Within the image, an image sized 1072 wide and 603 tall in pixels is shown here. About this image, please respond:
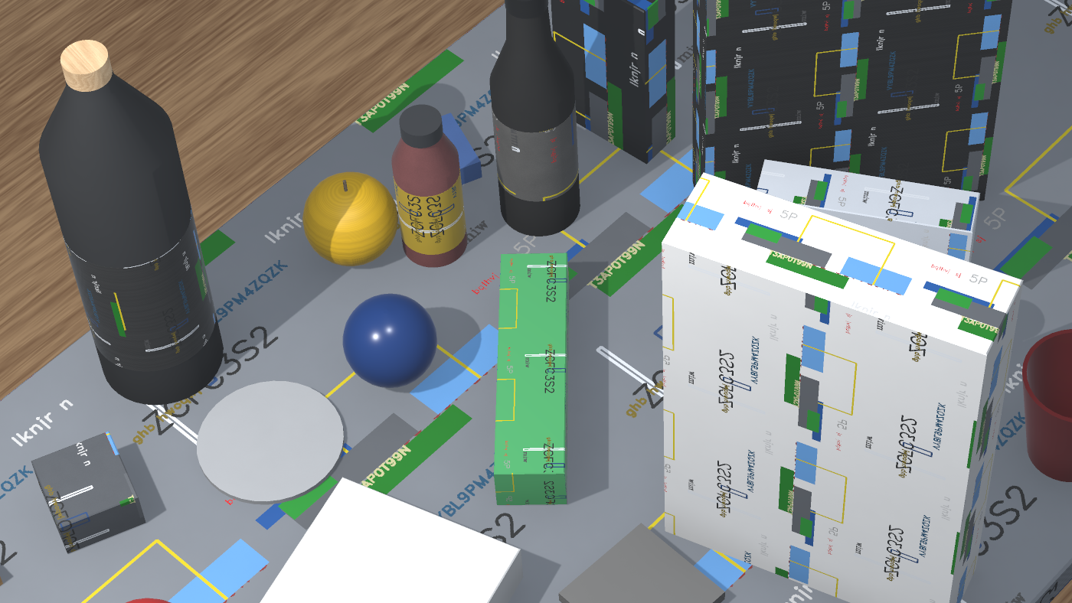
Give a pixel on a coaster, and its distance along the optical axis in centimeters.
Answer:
[270, 442], 180.2 centimeters

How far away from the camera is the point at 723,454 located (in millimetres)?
1642

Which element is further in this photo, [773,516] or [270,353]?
[270,353]

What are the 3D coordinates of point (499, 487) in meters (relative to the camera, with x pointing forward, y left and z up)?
(1.748, 0.025, -0.127)

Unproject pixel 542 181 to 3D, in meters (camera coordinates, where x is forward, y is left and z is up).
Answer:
(1.864, -0.005, 0.087)

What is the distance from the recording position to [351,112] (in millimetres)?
2871

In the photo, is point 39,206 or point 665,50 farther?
point 39,206

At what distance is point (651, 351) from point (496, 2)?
1196 millimetres

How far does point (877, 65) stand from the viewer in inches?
70.22

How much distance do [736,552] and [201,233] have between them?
46.60 inches

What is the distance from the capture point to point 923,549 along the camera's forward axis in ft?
5.305

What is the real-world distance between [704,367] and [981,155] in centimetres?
39.5

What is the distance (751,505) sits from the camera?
1.671 metres

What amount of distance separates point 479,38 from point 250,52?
94.0cm

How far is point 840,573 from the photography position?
168.3 cm

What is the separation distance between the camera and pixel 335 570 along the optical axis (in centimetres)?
169.6

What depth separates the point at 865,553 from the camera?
1651 mm

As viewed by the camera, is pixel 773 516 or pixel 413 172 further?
pixel 413 172
